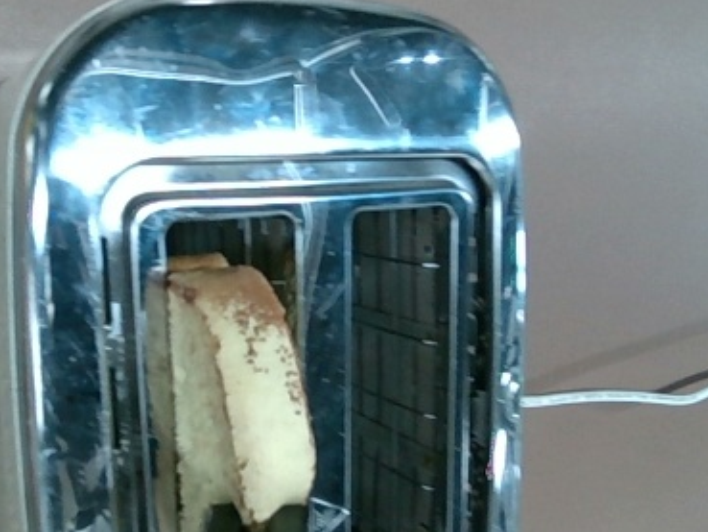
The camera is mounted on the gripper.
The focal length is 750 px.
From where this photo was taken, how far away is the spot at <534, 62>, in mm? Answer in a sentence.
The spot at <534, 62> has a depth from the camera of 465 mm.

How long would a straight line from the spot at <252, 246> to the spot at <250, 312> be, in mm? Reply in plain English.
Straight-line distance, the spot at <252, 246> to the spot at <250, 312>: 40 mm.

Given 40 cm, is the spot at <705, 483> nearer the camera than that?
No

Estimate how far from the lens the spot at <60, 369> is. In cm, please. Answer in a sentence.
The range from the camera to the spot at <60, 369> is 16.0 cm.

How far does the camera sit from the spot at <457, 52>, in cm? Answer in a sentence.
The depth of the spot at <457, 52> is 20.3 cm.

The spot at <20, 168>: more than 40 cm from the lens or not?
No

